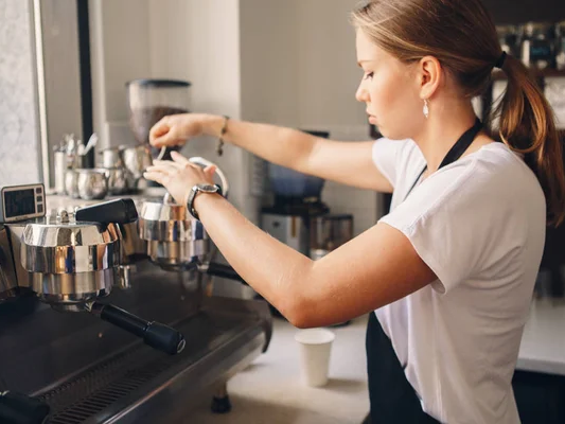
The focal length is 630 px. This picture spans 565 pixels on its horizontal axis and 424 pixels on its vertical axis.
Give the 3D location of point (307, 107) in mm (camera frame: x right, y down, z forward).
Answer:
(93, -384, 2298)

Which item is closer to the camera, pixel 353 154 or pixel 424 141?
pixel 424 141

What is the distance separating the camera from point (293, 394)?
1306 millimetres

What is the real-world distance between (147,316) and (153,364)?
0.55ft

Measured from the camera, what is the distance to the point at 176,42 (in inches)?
76.6

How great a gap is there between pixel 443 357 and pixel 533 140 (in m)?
0.37

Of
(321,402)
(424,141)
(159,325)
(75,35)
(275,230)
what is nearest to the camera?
(159,325)

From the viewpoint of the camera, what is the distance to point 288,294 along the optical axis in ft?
2.79

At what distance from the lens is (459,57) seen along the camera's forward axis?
3.05 ft

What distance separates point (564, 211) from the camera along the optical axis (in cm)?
104

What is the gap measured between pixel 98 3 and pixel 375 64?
3.48ft

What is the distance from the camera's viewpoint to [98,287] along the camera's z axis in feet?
2.80

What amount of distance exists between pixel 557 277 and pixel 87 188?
164cm

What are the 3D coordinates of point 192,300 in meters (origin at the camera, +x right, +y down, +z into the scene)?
(-0.20, 0.19, 1.36)

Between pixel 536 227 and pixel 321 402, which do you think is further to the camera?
pixel 321 402

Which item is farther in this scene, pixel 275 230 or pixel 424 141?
pixel 275 230

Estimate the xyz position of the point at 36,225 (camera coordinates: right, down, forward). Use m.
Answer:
(-0.33, 0.02, 0.83)

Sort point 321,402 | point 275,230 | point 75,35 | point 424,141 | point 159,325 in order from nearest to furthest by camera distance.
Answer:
point 159,325, point 424,141, point 321,402, point 75,35, point 275,230

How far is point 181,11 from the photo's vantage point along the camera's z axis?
1.92m

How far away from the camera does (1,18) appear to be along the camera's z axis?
5.07 ft

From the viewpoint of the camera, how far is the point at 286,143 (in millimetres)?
1412

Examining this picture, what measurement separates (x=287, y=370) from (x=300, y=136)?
0.54 metres

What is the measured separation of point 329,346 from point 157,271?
0.40 meters
